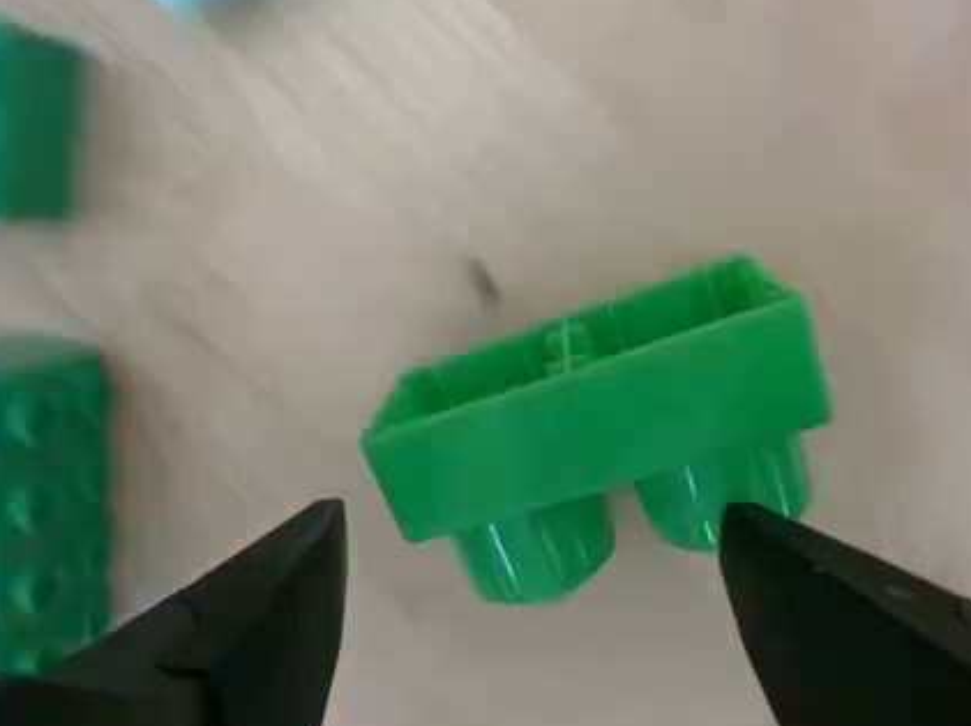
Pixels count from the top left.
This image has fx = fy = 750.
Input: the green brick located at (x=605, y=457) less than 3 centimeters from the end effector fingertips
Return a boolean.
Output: true
